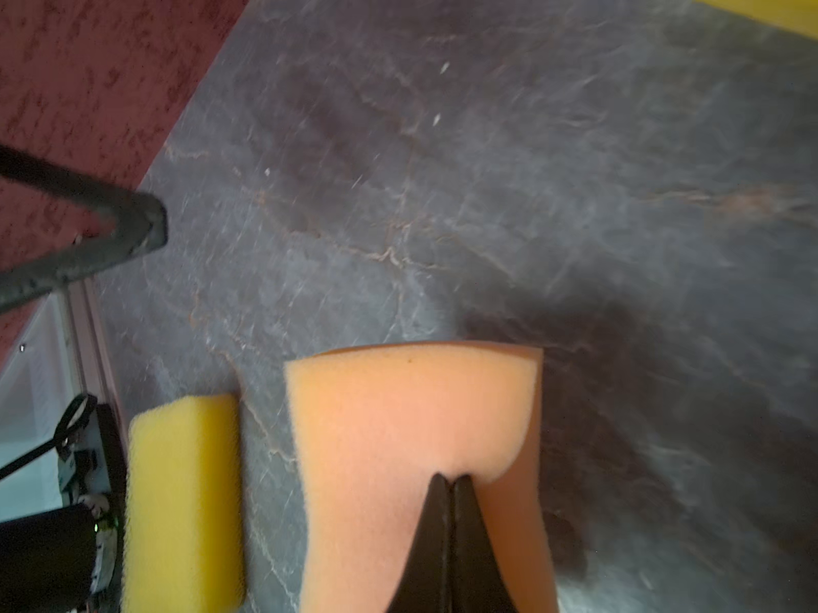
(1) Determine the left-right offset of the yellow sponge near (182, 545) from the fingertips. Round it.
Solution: 5 in to the left
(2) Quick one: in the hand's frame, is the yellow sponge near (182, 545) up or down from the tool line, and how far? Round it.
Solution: 4 in down
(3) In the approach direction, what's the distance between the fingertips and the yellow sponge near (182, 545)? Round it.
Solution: approximately 2 in
